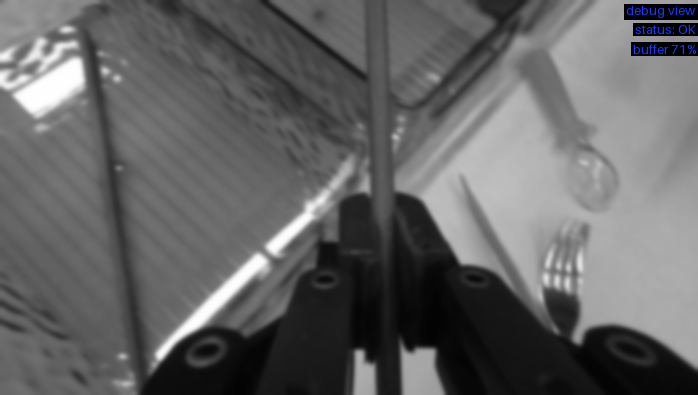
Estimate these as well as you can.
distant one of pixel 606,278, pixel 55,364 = Pixel 606,278
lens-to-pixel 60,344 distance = 17 centimeters
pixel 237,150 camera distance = 23 centimeters
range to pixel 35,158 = 22 centimeters
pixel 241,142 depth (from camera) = 23 centimeters
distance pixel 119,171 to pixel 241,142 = 7 centimeters
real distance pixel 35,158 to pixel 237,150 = 12 centimeters
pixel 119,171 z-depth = 22 centimeters
